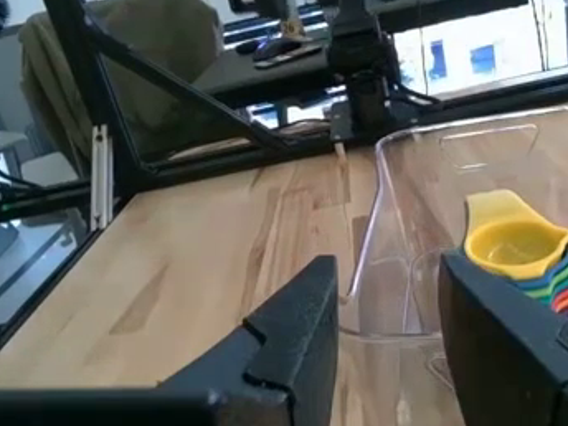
### Please report the distance between the lens and the surface at [248, 331].
Approximately 7.4cm.

### The surface at [4, 279] nearer to the lens than the surface at [487, 113]? Answer yes or no.
no

### What's the depth to the surface at [425, 317]?
Roughly 37.6cm.

### camera to the surface at [177, 42] distance pls
I'd say 150.7cm.

### The surface at [218, 78] vs the surface at [354, 167]: is the first one farther from the camera? Answer yes or no.
yes

